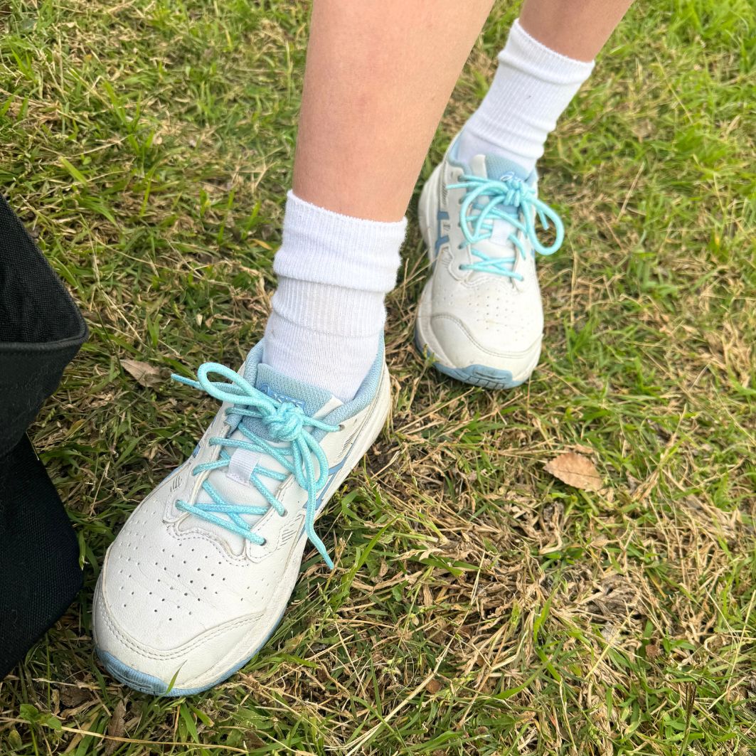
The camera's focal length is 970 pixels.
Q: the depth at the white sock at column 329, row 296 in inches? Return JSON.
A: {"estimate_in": 22.3}
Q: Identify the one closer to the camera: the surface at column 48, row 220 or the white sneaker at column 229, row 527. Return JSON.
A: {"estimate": "white sneaker at column 229, row 527"}
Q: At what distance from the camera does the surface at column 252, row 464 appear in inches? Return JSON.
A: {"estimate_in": 23.8}
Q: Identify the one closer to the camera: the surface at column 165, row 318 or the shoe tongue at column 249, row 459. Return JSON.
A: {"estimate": "shoe tongue at column 249, row 459"}
